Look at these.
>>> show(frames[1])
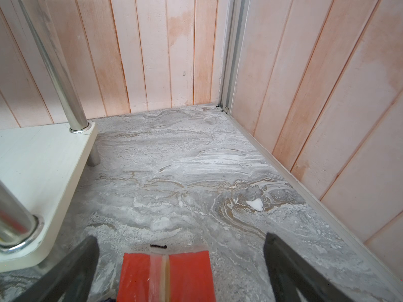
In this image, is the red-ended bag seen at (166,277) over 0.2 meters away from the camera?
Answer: no
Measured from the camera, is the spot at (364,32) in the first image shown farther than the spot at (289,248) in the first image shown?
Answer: yes
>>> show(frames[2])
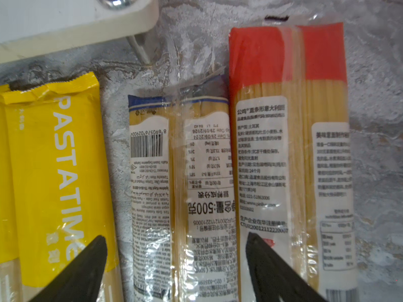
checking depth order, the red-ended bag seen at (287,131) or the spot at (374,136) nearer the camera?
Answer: red-ended bag seen at (287,131)
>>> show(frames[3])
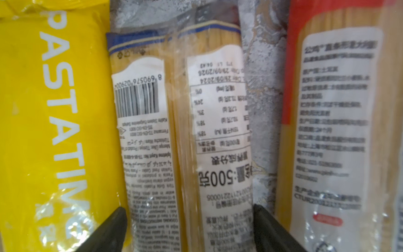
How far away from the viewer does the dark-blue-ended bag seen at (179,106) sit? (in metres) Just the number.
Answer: 0.085
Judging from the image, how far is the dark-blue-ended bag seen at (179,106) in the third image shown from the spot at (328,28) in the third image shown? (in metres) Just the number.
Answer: 0.093
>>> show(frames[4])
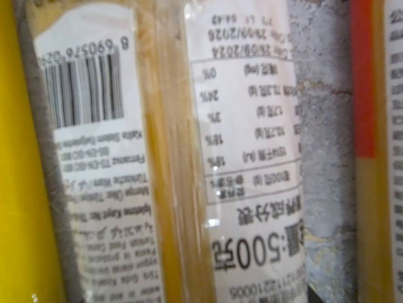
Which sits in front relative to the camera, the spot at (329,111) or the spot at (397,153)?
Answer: spot at (397,153)
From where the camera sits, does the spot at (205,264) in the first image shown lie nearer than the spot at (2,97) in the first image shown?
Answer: yes
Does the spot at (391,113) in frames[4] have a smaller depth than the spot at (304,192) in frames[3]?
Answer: yes
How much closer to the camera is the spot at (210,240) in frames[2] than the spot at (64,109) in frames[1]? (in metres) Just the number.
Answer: 0.091
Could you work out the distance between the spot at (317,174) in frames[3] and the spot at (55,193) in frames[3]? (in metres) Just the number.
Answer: 0.158
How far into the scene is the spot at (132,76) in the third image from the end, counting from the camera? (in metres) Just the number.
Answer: 0.160
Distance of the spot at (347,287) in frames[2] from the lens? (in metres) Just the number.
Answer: 0.131
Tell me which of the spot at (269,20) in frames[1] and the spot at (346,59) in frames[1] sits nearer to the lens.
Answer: spot at (346,59) in frames[1]
